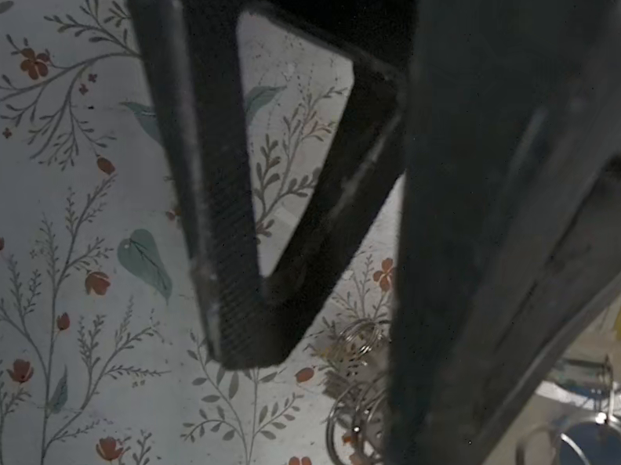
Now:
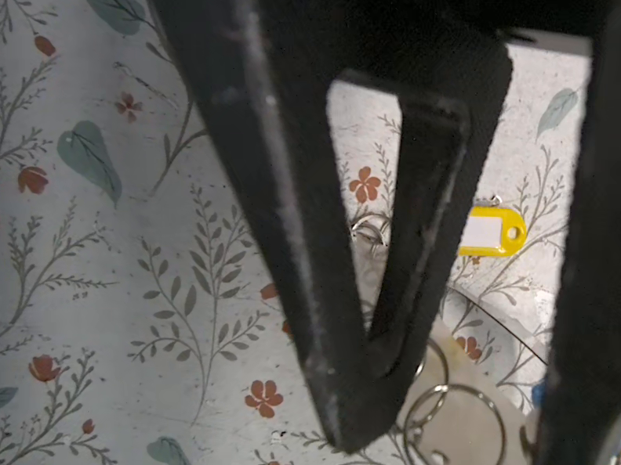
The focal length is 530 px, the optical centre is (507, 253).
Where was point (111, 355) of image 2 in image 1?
[166, 435]
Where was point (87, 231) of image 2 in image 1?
[143, 326]
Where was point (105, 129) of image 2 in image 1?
[157, 235]
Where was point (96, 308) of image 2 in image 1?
[152, 394]
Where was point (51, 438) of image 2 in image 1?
out of view
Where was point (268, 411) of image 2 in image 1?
out of view
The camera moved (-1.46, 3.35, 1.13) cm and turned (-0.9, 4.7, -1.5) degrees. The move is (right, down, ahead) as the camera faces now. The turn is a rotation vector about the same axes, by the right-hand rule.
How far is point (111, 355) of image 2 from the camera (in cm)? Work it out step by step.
In image 1: (166, 435)
Lens distortion: small, but non-square pixels can throw off triangulation
Estimated depth ~ 23.8 cm
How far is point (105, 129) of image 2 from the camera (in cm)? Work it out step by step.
In image 1: (157, 235)
Lens distortion: small, but non-square pixels can throw off triangulation
Estimated depth ~ 22.6 cm
